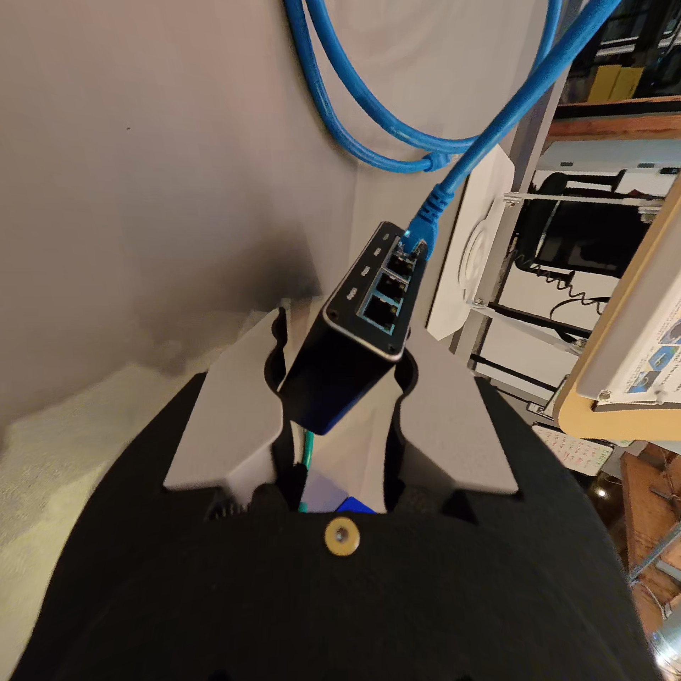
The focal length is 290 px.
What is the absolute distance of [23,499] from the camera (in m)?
0.096

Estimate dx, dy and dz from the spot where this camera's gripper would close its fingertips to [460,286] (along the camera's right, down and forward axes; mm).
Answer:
(155, -55, 215)

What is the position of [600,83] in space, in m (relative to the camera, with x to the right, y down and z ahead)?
(3.400, -3.358, 3.739)

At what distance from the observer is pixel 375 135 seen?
163 mm

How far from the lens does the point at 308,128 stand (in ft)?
0.424

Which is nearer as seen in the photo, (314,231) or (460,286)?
(314,231)

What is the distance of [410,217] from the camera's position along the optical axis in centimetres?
22.5

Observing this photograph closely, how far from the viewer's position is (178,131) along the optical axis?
94mm

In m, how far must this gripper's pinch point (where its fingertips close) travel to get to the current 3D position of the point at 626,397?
0.342

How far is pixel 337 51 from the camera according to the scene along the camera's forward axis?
0.111 meters

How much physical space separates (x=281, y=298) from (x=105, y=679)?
5.26 inches

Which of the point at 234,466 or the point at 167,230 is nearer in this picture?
the point at 234,466

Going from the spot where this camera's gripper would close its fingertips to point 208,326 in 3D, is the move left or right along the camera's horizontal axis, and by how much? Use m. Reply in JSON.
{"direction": "left", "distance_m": 0.059}

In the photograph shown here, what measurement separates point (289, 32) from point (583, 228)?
91.82 inches

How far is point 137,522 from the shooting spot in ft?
0.180

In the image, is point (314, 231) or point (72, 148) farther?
point (314, 231)

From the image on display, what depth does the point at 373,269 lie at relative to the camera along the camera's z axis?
109 millimetres

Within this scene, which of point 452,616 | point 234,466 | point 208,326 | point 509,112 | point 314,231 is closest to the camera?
point 452,616

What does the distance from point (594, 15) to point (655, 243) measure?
0.248 m

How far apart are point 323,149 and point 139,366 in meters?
0.127

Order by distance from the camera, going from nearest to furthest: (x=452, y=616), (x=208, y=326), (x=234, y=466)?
(x=452, y=616) → (x=234, y=466) → (x=208, y=326)

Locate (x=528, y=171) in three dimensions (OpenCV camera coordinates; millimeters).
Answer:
(297, -267, 451)

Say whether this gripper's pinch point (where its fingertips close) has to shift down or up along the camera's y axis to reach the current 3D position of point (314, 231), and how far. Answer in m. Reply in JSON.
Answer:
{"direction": "up", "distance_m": 0.044}

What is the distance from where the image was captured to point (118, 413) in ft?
0.361

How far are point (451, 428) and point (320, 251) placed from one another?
122 millimetres

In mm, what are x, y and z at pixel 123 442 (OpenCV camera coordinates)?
(-88, 41, 115)

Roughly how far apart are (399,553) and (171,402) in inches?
2.70
